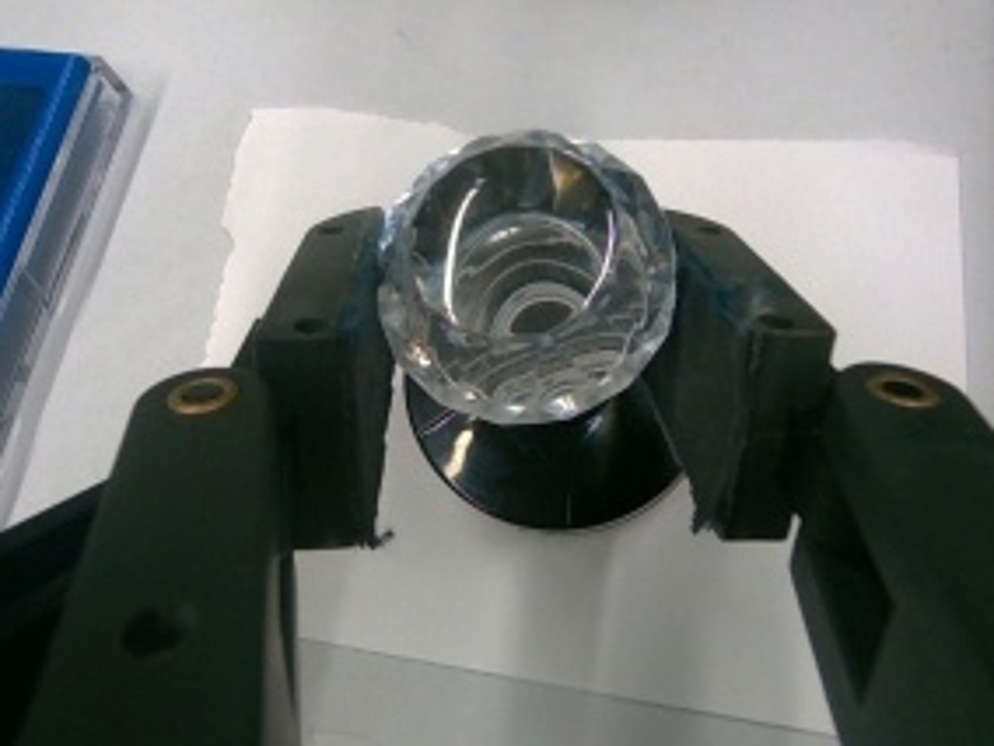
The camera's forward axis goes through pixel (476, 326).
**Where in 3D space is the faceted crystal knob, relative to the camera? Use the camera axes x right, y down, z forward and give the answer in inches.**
[0.3, -0.4, 3.8]

